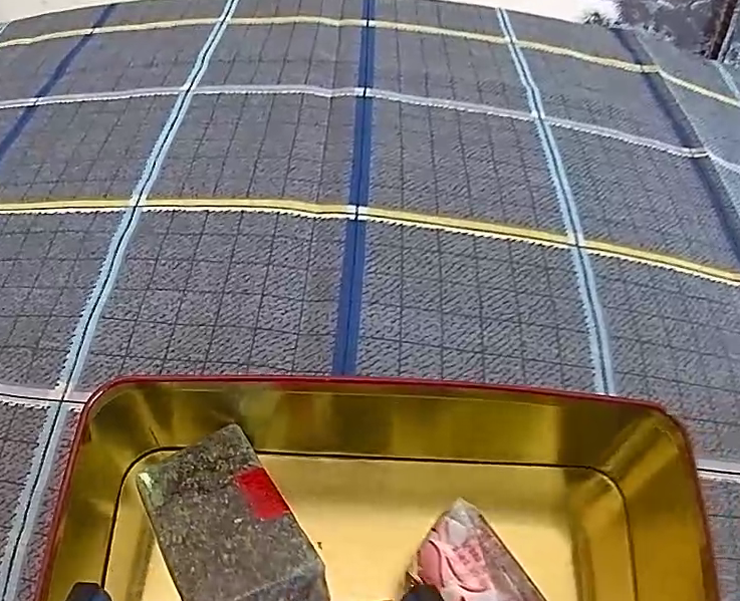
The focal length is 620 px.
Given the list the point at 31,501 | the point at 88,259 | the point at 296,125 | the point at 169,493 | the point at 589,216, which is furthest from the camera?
the point at 296,125

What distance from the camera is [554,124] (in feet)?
1.153

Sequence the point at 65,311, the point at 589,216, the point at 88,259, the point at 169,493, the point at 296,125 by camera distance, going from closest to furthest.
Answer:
the point at 169,493
the point at 65,311
the point at 88,259
the point at 589,216
the point at 296,125

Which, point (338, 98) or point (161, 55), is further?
point (161, 55)

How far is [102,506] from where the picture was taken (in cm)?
15.9

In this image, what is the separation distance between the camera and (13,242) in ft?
0.862

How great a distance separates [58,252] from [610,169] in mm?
290

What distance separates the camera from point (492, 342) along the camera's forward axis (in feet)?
0.787

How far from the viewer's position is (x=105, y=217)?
27.4 cm

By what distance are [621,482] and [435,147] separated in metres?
0.193

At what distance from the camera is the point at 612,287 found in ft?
0.877

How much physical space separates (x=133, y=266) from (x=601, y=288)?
206 mm

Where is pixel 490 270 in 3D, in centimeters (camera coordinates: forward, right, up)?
(26.6, 5.2, 1.4)

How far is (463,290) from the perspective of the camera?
0.839 ft

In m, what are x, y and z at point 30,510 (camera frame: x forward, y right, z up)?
(0.179, -0.116, -0.069)

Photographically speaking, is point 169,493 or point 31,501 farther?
point 31,501

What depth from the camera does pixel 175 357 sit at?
0.224 metres

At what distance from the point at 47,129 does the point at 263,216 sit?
16.3 cm

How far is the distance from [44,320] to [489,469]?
0.185 metres

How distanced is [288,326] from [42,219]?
0.470 ft

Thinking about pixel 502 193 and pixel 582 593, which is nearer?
pixel 582 593

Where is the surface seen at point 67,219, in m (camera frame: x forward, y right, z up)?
(0.273, -0.143, 0.045)

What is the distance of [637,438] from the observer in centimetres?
17.8
